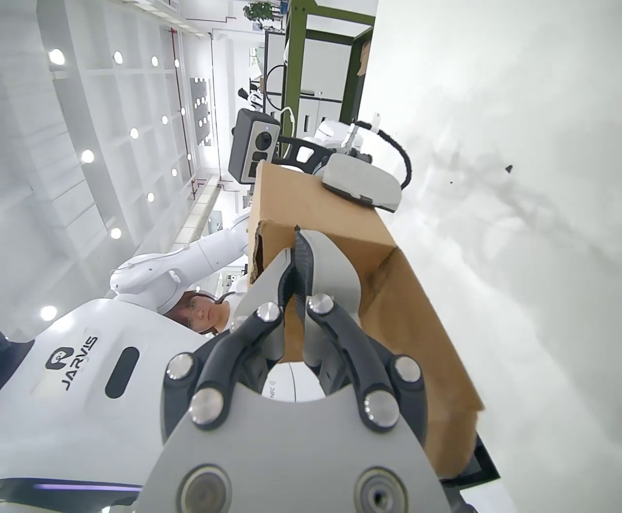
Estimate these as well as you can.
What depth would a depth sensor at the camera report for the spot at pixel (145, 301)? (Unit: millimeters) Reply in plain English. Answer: The depth of the spot at pixel (145, 301) is 469 mm.
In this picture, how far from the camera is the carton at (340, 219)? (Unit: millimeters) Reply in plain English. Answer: Seen from the camera, the carton at (340, 219) lies at a depth of 142 mm.
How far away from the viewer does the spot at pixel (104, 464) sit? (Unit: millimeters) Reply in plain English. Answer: The z-distance from the camera to the spot at pixel (104, 464) is 237 mm.
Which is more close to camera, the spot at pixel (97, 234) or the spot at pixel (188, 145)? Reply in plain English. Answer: Comparing the spot at pixel (97, 234) with the spot at pixel (188, 145), the nearer to the camera is the spot at pixel (97, 234).
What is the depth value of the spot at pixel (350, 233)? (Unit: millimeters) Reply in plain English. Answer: The z-distance from the camera to the spot at pixel (350, 233) is 134 mm.
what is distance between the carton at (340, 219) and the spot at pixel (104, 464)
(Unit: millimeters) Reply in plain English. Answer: The distance from the carton at (340, 219) to the spot at pixel (104, 464) is 392 mm.
